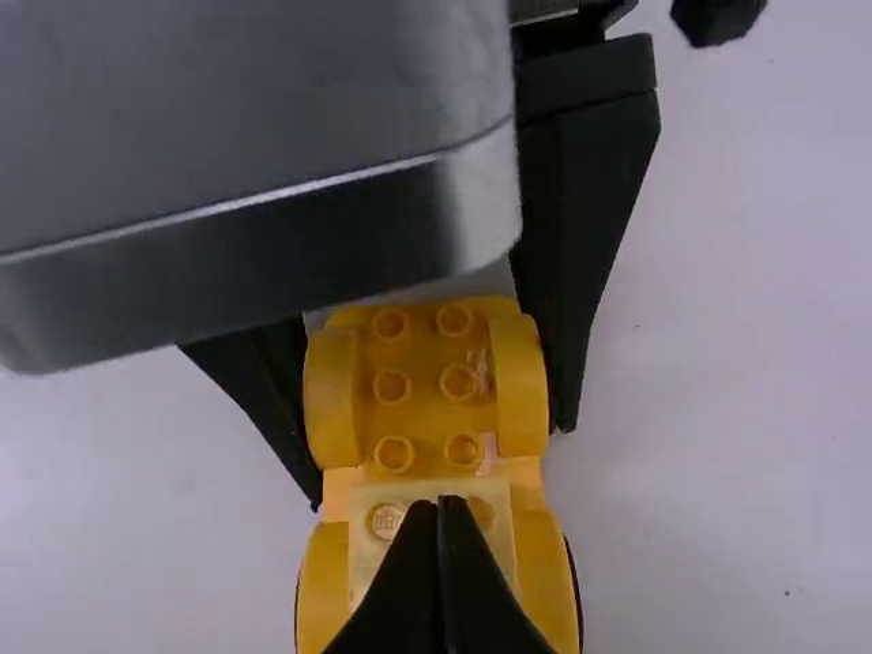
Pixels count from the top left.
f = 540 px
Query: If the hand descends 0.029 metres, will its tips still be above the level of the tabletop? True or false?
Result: True
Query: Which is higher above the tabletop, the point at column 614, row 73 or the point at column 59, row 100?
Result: The point at column 59, row 100
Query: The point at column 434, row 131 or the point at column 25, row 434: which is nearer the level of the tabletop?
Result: The point at column 25, row 434
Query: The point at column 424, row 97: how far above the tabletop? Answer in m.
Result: 0.119 metres
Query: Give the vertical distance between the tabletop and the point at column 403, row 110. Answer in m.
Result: 0.119 metres
